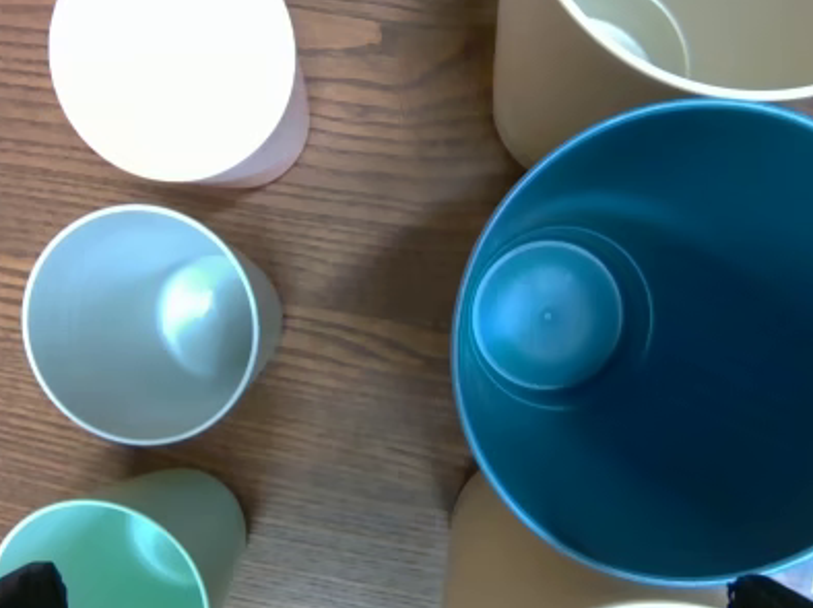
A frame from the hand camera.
which way must the big blue cup at pixel column 702, row 330 travel sideways to end up centred in the photo?
(1) left (2) right
(1)
Going from the mint cup at pixel column 143, row 545 to the big blue cup at pixel column 702, row 330, what are the camera-frame left/right, up/down and forward/back distances?
(1) 8.4 in to the right, 3.7 in up and 3.5 in back (2) 8.4 in to the right, 3.7 in down and 3.5 in back (3) 8.4 in to the left, 3.7 in up and 3.5 in back (4) 8.4 in to the left, 3.7 in down and 3.5 in back
(1)
